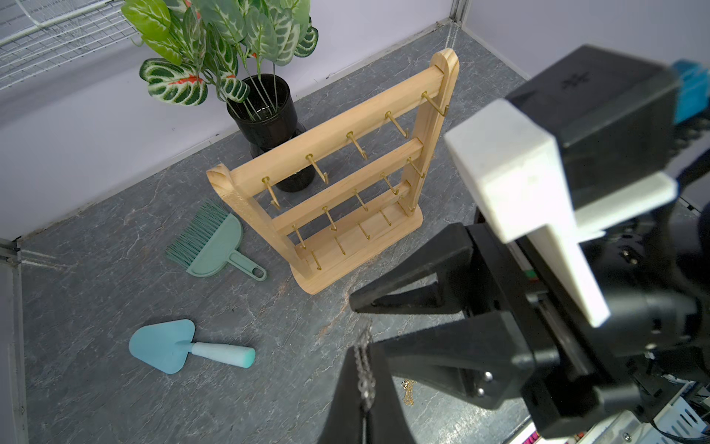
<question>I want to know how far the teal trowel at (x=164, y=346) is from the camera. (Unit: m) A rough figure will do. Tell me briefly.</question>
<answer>About 0.40 m from the camera.</answer>
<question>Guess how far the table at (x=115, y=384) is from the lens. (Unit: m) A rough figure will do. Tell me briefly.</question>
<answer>Estimated at 0.39 m.</answer>
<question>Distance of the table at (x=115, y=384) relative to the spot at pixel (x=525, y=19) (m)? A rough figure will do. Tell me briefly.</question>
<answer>Estimated: 1.06 m.</answer>
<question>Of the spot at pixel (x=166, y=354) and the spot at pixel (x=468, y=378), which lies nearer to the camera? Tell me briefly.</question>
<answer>Closer: the spot at pixel (x=468, y=378)</answer>
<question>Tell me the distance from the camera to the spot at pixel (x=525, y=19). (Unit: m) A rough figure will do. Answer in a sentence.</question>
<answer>The depth is 0.59 m.</answer>
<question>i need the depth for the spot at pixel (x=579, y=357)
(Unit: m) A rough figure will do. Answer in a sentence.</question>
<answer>I'd estimate 0.09 m.</answer>
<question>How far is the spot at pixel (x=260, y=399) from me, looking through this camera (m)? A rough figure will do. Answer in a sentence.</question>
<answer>It's about 0.37 m away.</answer>
